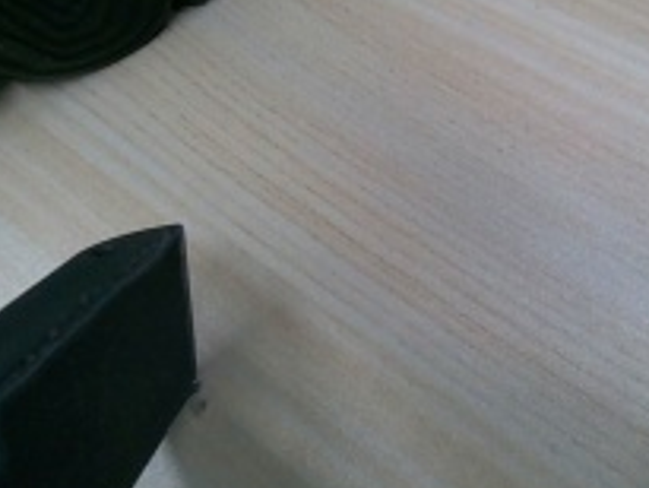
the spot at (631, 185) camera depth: 105mm
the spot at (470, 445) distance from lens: 95mm
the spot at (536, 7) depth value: 123mm
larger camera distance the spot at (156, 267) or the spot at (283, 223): The spot at (283, 223)
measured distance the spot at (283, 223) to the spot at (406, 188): 21mm
